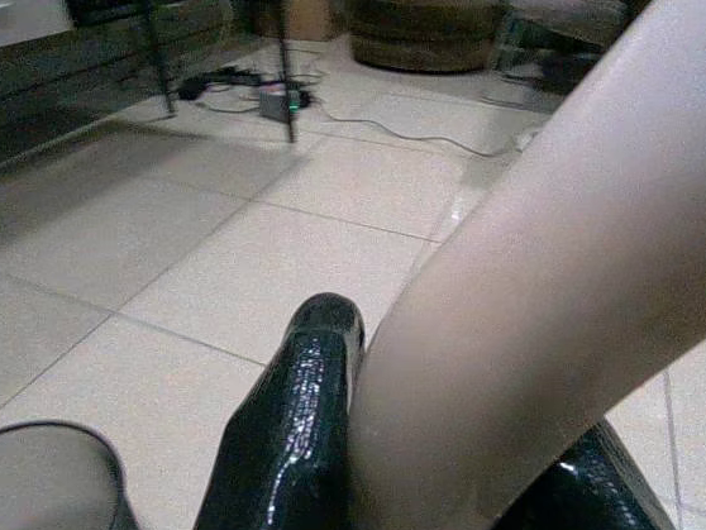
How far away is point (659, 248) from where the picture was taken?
59mm

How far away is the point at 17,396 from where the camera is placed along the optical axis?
85.9 centimetres

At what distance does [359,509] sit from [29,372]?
1.021 metres

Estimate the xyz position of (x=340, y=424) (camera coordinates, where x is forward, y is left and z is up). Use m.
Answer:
(0.062, 0.001, -0.019)

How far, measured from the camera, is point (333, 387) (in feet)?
0.214

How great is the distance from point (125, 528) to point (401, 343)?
579mm

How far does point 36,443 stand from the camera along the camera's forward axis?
0.562 metres

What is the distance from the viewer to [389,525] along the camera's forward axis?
0.198 ft

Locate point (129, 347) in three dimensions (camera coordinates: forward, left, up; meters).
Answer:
(0.937, 0.408, -0.151)

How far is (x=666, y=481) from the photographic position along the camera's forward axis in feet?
2.386

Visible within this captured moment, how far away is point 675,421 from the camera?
2.610 ft

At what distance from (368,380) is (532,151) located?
37mm

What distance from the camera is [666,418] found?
0.802 m

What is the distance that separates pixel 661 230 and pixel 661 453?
0.869 metres

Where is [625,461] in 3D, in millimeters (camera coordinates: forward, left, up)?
(62, -34, -24)

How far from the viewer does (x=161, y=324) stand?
3.216 ft

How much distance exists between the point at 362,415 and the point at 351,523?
14 millimetres
